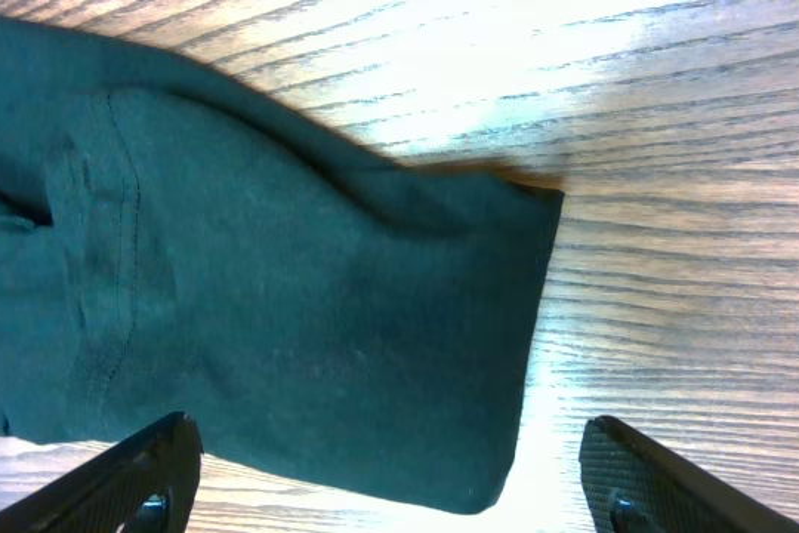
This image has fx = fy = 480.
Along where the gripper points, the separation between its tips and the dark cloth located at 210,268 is 4.1 inches.
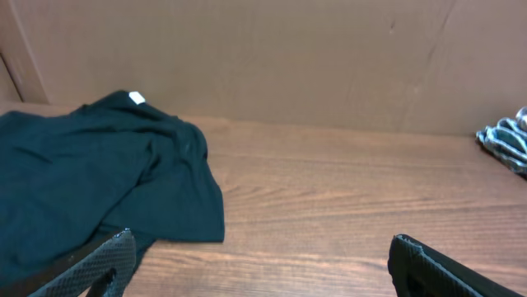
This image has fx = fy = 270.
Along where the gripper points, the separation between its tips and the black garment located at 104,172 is 9.2 inches.
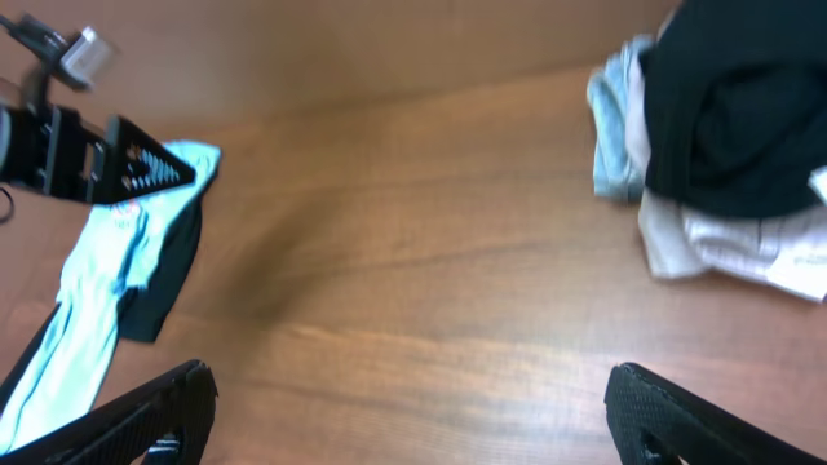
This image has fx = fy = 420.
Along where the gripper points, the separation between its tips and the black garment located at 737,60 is 10.0 inches.
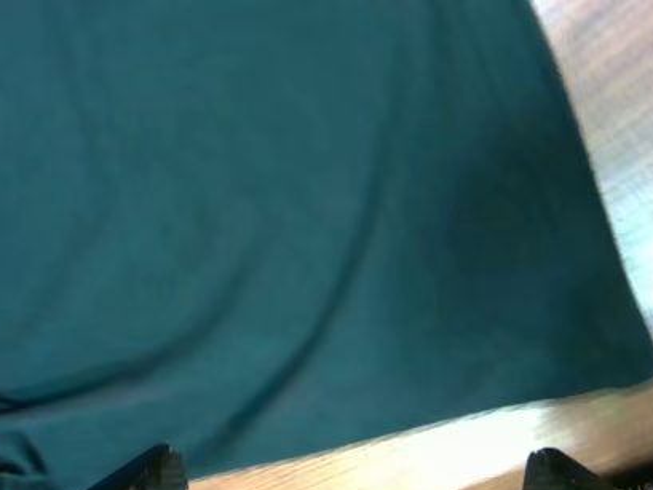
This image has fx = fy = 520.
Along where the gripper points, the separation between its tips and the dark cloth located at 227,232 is 6.5 inches.
